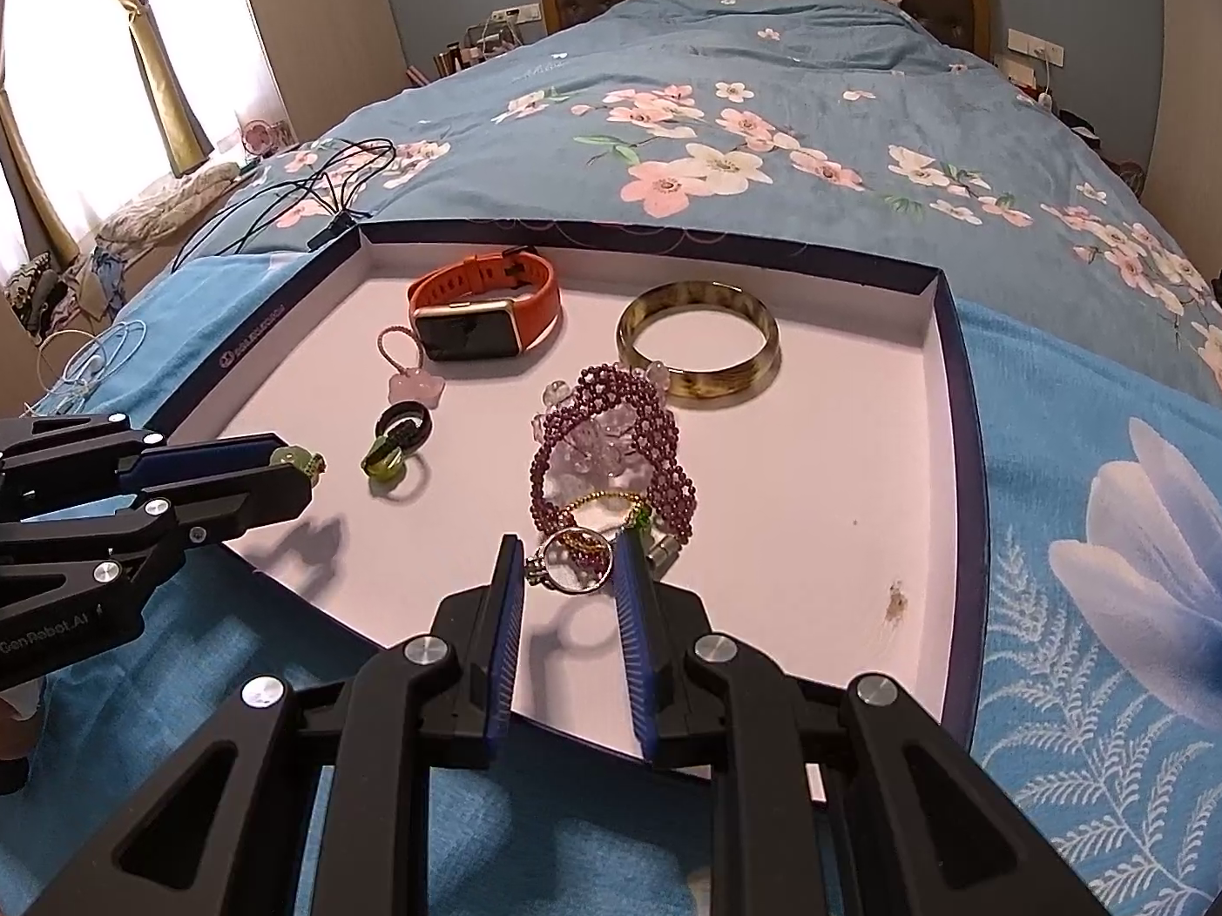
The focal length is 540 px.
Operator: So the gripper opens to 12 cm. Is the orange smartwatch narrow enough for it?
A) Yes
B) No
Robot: A
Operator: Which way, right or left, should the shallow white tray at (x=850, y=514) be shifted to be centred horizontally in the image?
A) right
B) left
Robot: B
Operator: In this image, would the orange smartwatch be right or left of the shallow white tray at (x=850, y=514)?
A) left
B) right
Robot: A
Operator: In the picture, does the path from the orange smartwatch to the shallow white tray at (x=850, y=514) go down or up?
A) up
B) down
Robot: B
